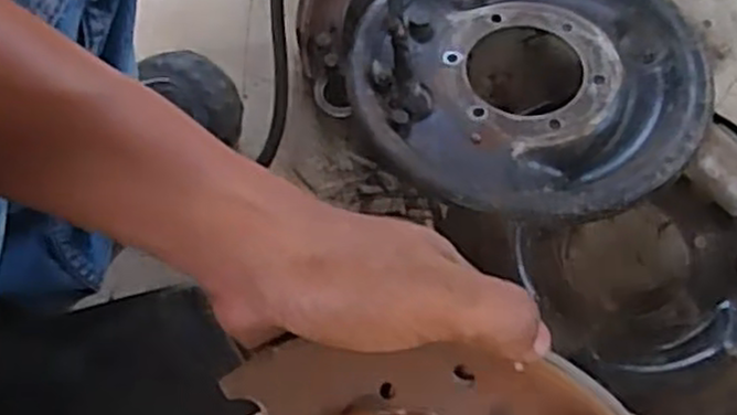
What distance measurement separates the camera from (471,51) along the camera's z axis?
70.2cm

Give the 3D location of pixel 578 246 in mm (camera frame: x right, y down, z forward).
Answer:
(170, 31, 687)

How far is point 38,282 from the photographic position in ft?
1.772

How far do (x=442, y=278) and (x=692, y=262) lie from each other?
0.442 m

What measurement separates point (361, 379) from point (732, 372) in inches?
15.87

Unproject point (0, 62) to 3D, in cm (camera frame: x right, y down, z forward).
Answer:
(-12.0, -4.7, 25.8)

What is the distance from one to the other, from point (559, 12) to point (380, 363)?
1.495 ft

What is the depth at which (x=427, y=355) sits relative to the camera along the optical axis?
322 millimetres

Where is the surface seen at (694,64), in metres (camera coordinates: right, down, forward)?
(0.248, -0.111, 0.643)

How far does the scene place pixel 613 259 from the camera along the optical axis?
68.6cm

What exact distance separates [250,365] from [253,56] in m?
0.450

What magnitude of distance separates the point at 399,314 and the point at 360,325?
1.4cm

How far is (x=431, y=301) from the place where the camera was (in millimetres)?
275

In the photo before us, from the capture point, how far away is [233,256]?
0.280 m

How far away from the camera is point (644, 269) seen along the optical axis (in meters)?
0.685

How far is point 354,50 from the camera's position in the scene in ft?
2.171

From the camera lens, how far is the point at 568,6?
27.46 inches
